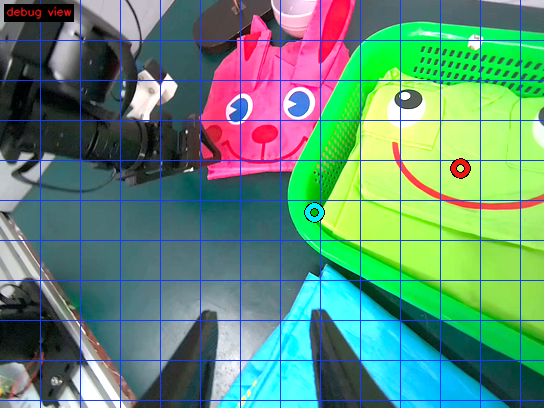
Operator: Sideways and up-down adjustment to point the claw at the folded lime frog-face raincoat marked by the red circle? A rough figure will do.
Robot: 208 millimeters right and 1 millimeter up
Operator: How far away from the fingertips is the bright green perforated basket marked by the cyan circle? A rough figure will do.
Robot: 180 millimeters
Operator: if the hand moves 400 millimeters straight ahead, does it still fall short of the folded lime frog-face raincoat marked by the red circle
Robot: no
